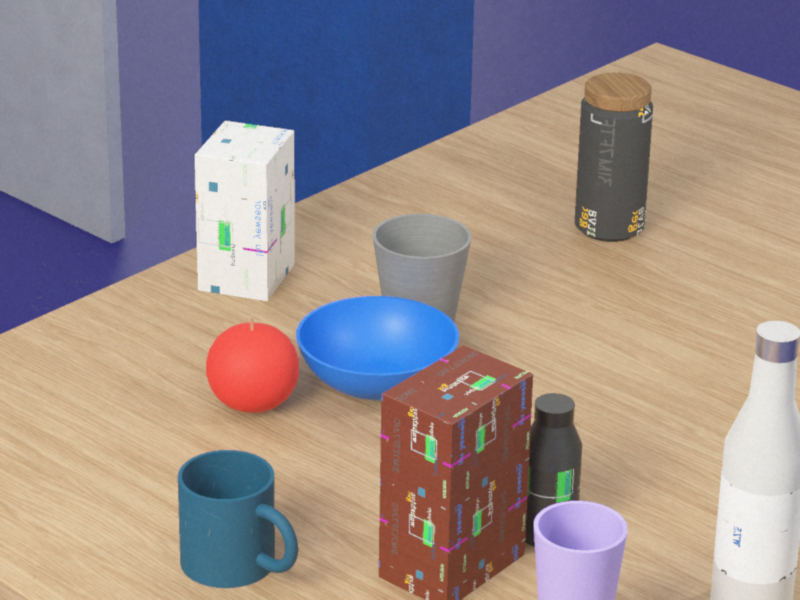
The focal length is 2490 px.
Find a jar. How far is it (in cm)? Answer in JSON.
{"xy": [613, 157], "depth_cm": 230.7}
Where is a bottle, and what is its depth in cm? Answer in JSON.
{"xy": [762, 479], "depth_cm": 175.0}
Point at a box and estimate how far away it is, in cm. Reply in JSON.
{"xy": [454, 474], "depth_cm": 177.2}
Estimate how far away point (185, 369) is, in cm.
212.9
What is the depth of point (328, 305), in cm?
213.9
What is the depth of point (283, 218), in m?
2.247
